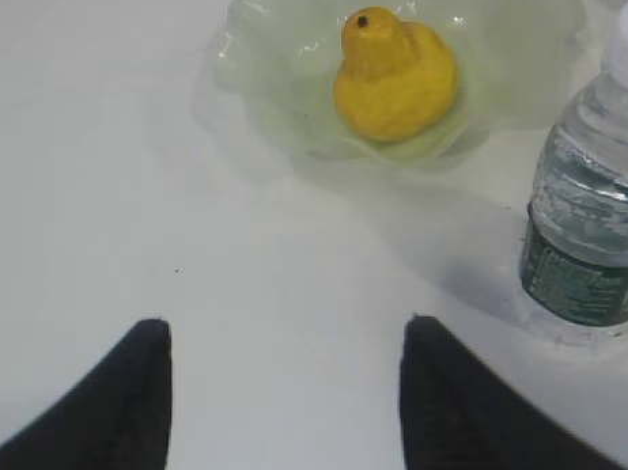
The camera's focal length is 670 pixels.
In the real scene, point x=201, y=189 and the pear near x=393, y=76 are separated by 14.1 centimetres, point to point.
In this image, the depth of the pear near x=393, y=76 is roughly 37.5 centimetres.
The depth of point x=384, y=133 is 39.7 centimetres.
